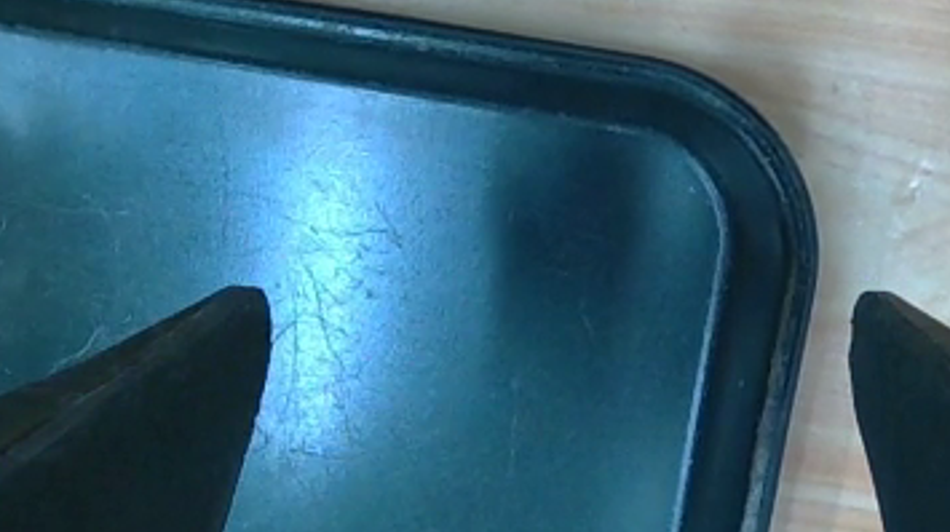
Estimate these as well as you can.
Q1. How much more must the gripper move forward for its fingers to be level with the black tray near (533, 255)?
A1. 5.0 centimeters

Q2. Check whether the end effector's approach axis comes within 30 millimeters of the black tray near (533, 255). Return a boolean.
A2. false

